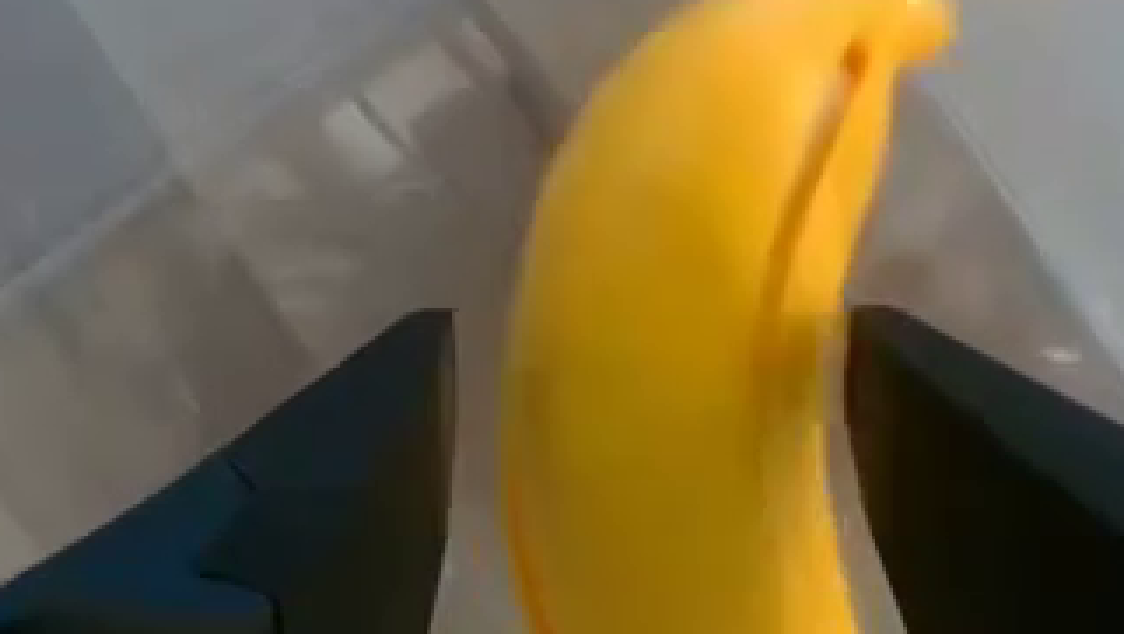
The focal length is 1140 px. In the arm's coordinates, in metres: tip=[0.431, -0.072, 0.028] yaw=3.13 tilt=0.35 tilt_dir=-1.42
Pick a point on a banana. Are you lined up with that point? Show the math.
Banana: at (695, 369)
Spot straight below the gripper: (659, 357)
Error right in the picture ≈ 0.003 m
Error up in the picture ≈ -0.001 m
Picture right, in the arm's axes = (cos(yaw), sin(yaw)) = (cos(3.13), sin(3.13)) = (-1.000, 0.012)
Picture up, in the arm's axes = (-sin(yaw), cos(yaw)) = (-0.012, -1.000)
Move = error right · picture right + error up · picture up = 0.003 · (-1.000, 0.012) + (-0.001) · (-0.012, -1.000) = (-0.003, 0.001) m
New position = tip + move = (0.431, -0.072) + (-0.003, 0.001) = (0.428, -0.071) m
Length of the move = √((-0.003)² + 0.001²) = 0.003 m
Lined up (within 0.02 m)? 0.003 < 0.02, so yes
